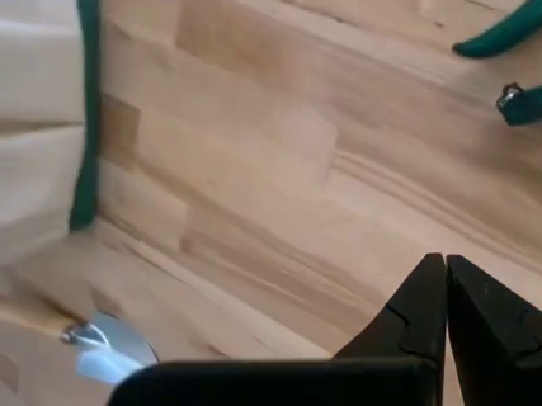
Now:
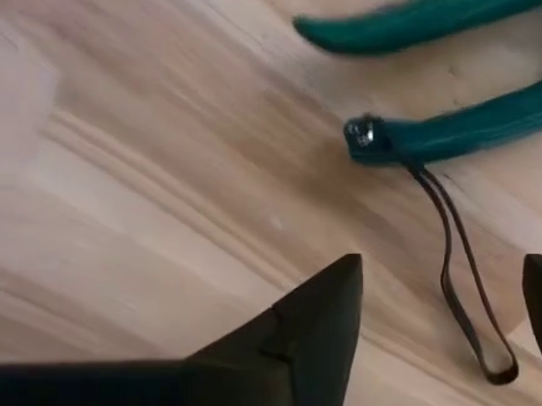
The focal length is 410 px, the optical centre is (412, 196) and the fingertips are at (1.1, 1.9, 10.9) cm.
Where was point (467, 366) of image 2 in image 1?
out of view
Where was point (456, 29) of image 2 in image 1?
out of view
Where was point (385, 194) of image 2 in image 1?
out of view
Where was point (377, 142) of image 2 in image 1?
[516, 98]
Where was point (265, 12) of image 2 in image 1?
[438, 55]
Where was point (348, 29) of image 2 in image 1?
[479, 39]
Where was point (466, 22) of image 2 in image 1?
out of view
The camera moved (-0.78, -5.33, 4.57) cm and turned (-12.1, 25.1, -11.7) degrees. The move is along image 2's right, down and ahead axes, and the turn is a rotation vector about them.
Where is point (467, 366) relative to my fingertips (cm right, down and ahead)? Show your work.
Same point in image 1: out of view, so can't triangulate
Depth ≈ 16.3 cm
Right of the camera = (x - centre x) * depth / focal length = (467 - 412) * 16.3 / 410 = 2.2 cm
Down from the camera = (y - centre y) * depth / focal length = (366 - 196) * 16.3 / 410 = 6.8 cm
From the fingertips = (right, down, depth) - fingertips = (2.2, 6.8, 16.3) - (1.1, 1.9, 10.9) = (1.1, 4.9, 5.4) cm
Between the fingers? no
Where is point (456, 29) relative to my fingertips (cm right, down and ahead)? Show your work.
Same point in image 1: out of view, so can't triangulate
Depth ≈ 10.8 cm
Right of the camera = (x - centre x) * depth / focal length = (456 - 412) * 10.8 / 410 = 1.2 cm
Down from the camera = (y - centre y) * depth / focal length = (29 - 196) * 10.8 / 410 = -4.4 cm
From the fingertips = (right, down, depth) - fingertips = (1.2, -4.4, 10.8) - (1.1, 1.9, 10.9) = (0.1, -6.3, -0.1) cm
Between the fingers? no
